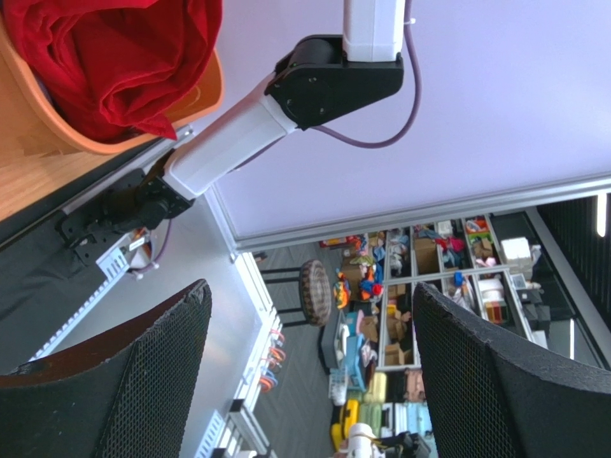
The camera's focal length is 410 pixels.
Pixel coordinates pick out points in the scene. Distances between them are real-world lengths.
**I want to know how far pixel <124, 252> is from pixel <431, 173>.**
22.5 inches

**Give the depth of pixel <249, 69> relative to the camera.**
30.2 inches

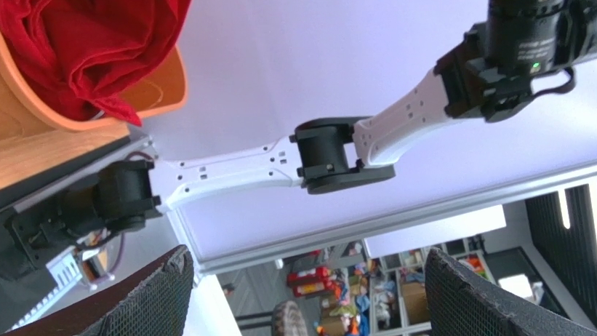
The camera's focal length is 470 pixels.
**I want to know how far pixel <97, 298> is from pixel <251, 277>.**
139.1 inches

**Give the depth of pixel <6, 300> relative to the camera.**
20.6 inches

